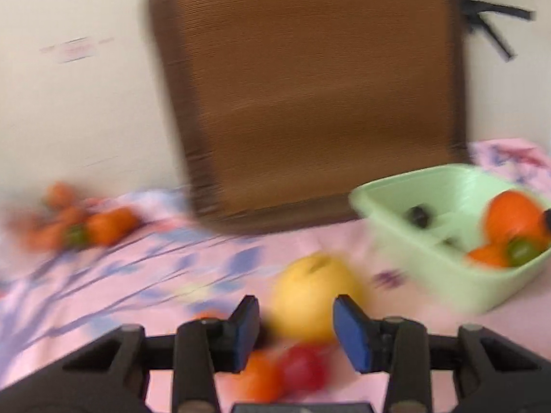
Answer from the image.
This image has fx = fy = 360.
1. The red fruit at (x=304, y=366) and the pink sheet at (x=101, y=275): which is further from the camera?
the pink sheet
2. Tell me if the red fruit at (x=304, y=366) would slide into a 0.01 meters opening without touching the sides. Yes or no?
no
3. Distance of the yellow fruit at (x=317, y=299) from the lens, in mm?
208 millimeters
